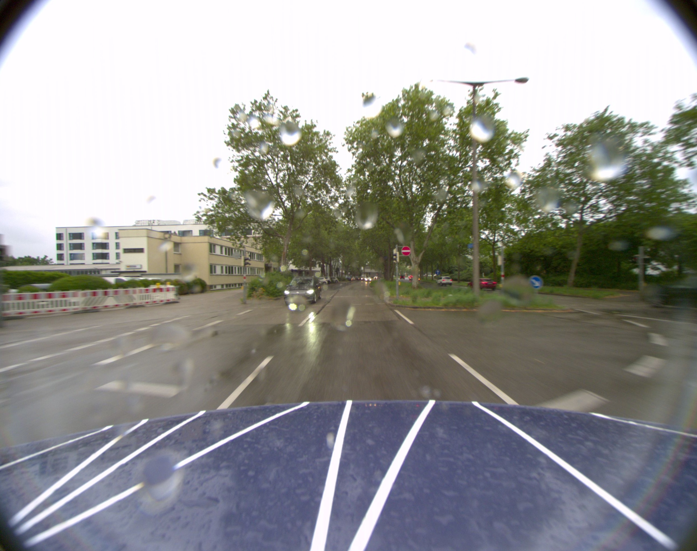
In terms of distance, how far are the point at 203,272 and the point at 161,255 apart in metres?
4.87

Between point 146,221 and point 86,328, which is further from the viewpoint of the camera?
point 146,221

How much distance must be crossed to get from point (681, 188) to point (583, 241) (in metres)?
8.17

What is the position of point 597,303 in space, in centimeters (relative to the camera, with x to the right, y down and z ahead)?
(1495, 153, 1478)

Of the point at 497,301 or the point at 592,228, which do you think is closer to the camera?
the point at 497,301

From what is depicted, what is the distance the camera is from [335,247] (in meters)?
48.1

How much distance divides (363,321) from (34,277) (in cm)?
3540

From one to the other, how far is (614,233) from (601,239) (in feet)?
5.64

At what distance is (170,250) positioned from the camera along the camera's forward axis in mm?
30178

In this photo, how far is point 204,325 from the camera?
9022mm

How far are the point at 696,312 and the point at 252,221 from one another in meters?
30.4

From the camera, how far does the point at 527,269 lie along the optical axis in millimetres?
35440

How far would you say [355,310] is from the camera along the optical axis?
38.3 ft

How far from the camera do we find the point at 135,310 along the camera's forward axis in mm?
13225

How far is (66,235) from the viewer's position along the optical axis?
7372 centimetres

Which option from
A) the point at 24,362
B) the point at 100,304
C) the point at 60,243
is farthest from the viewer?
the point at 60,243

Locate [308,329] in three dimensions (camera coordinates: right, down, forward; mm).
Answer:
(-1295, 1610, 7615)

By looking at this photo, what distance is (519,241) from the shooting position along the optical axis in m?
32.3

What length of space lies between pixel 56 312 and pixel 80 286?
3.52 meters

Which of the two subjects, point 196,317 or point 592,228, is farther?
point 592,228

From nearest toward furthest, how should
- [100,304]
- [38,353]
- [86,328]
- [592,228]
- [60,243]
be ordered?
1. [38,353]
2. [86,328]
3. [100,304]
4. [592,228]
5. [60,243]

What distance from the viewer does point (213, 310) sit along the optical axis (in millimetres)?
13247

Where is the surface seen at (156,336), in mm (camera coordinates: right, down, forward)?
(-5882, 1777, 7437)
